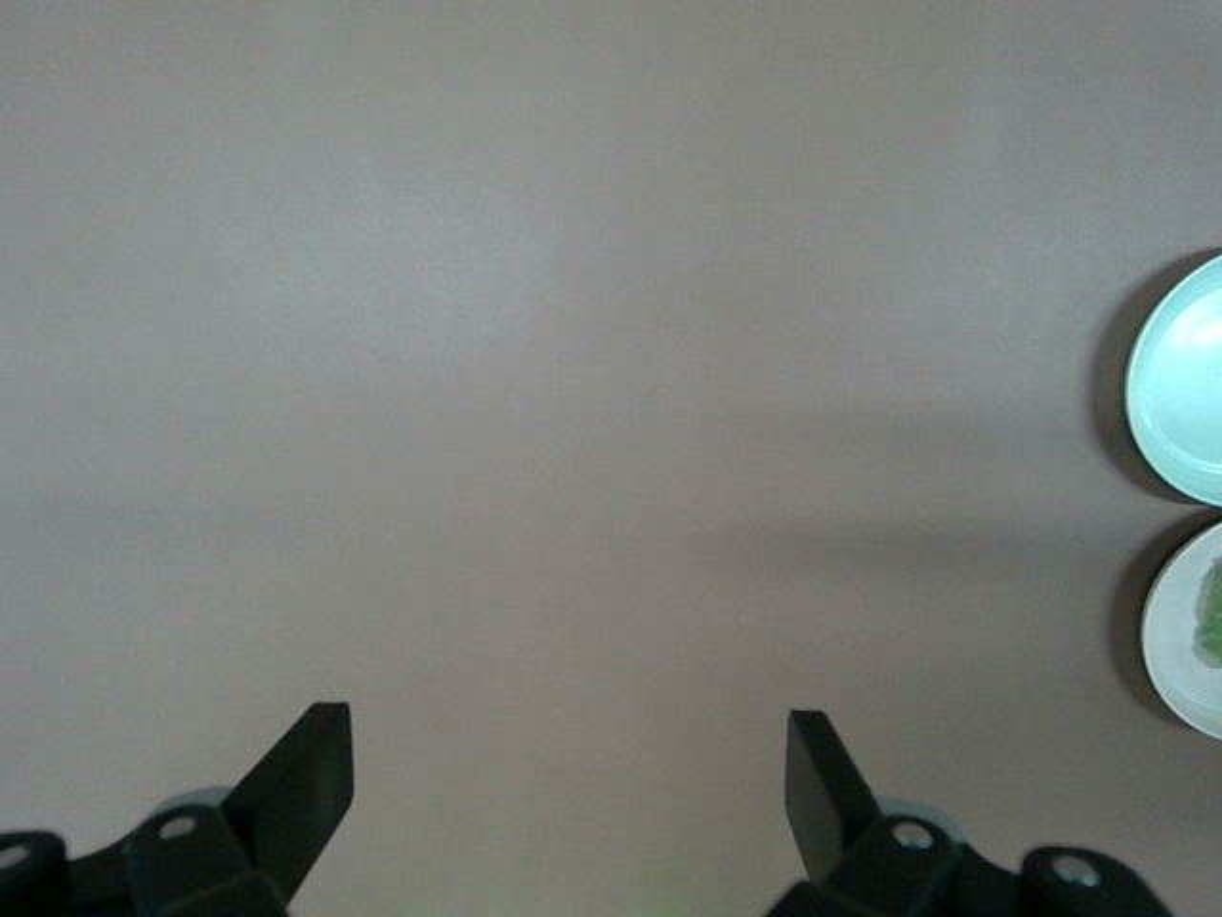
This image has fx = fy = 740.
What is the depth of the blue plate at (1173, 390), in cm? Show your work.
Actual span ≈ 14.8 cm
Edge pixels: (1174, 289), (1174, 486)
Apparent span = 486 − 289 = 197 px
Depth = focal length × actual span / apparent span = 740 × 14.8 / 197 = 55.6 cm
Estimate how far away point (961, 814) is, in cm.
64.0
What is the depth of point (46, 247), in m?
0.596
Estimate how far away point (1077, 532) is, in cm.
59.4
